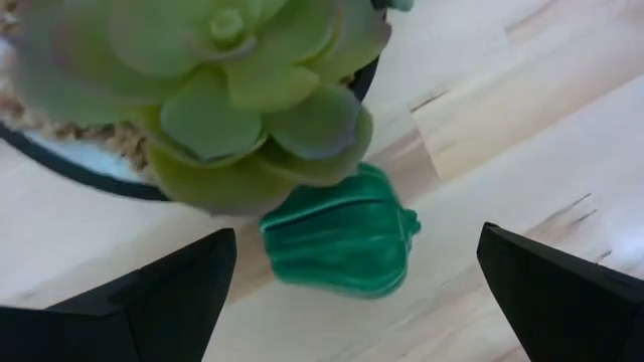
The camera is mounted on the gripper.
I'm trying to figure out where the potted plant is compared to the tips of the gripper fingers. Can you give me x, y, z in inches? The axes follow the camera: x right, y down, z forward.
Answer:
(-1.2, -1.4, -2.0)
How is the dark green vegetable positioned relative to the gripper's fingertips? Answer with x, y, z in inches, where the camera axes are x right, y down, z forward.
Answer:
(-0.2, -0.1, -0.1)
